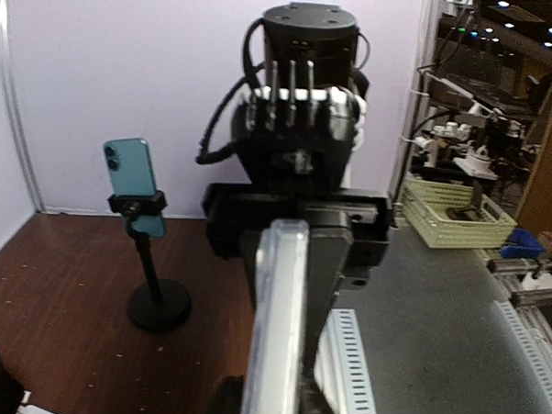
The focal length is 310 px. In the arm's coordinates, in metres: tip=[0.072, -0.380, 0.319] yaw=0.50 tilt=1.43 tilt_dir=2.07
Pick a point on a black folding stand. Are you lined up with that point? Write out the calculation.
Black folding stand: pixel (160, 305)
Where the gripper would land if lowered straight down: (269, 389)
Error right in the image ≈ -0.176 m
Error up in the image ≈ 0.290 m
Image right, in the arm's axes = (cos(yaw), sin(yaw)) = (cos(0.50), sin(0.50)) = (0.878, 0.479)
Image up, in the arm's axes = (-sin(yaw), cos(yaw)) = (-0.479, 0.878)
Move = error right × image right + error up × image up = -0.176 × (0.878, 0.479) + 0.290 × (-0.479, 0.878) = (-0.293, 0.170) m
Goal = tip + move = (0.072, -0.380) + (-0.293, 0.170) = (-0.221, -0.210) m
Length of the move = √((-0.293)² + 0.170²) = 0.339 m
Lined up (within 0.02 m)? 0.339 ≥ 0.02, so no
